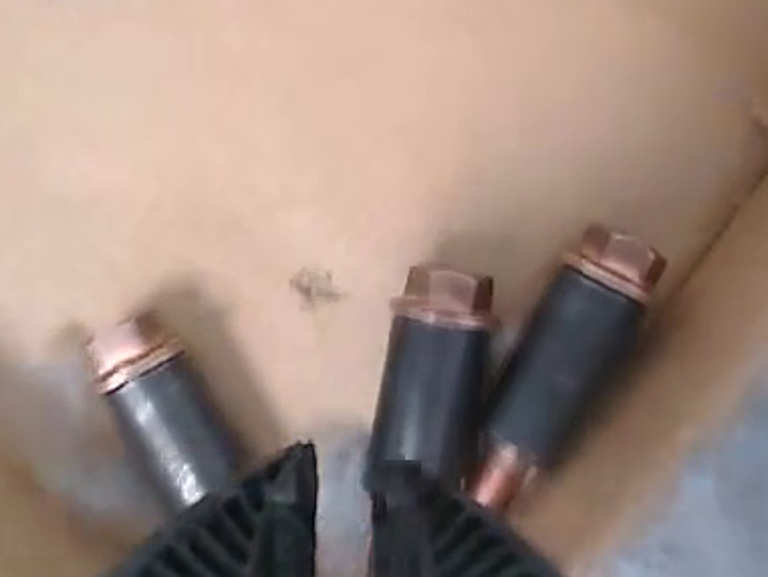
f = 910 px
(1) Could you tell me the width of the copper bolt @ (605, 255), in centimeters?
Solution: 1.0 cm
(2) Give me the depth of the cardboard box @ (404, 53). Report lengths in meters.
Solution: 0.180 m
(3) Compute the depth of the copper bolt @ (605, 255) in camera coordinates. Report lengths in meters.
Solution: 0.166 m
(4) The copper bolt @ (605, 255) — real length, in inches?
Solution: 0.6 in
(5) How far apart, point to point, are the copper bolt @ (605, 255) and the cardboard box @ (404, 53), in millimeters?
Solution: 56 mm
